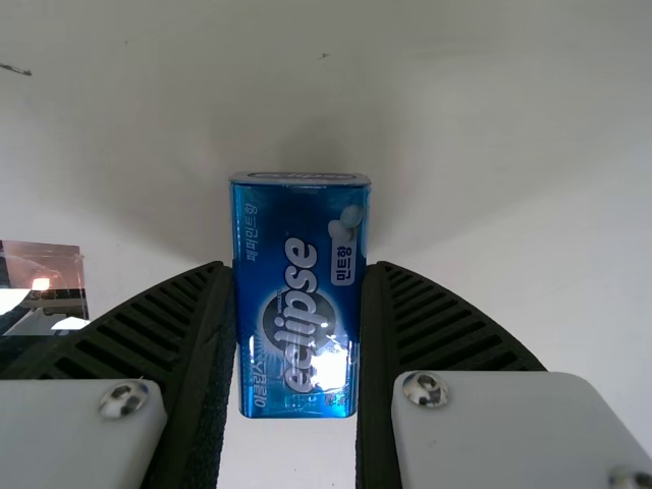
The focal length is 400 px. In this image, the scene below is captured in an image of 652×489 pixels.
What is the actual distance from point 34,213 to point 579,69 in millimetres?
185

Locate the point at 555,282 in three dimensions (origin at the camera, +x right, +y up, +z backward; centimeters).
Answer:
(9.3, -1.8, -16.0)

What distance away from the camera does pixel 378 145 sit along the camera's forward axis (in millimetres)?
132

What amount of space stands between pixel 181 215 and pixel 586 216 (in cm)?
14.9

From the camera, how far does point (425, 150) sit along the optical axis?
5.30 inches

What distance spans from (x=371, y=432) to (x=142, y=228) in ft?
0.334

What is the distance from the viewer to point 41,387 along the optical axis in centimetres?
6.7

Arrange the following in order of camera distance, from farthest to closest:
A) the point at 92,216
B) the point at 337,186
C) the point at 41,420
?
1. the point at 92,216
2. the point at 337,186
3. the point at 41,420

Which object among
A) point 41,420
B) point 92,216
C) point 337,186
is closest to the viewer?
point 41,420

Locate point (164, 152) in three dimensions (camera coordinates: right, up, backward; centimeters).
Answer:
(-5.1, 2.7, -12.5)

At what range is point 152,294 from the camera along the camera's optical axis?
4.06 inches

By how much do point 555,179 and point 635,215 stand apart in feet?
0.130

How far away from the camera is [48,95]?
0.115 metres

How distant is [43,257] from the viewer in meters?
0.132

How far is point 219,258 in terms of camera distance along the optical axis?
14.0 centimetres

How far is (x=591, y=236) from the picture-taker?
0.154m

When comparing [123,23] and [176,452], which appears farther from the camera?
[123,23]

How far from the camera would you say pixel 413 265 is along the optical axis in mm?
150

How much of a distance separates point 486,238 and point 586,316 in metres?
0.063

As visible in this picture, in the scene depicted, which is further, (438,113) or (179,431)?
(438,113)

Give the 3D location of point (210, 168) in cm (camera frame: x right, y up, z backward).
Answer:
(-3.7, 2.2, -12.8)

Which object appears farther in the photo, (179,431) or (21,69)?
(21,69)
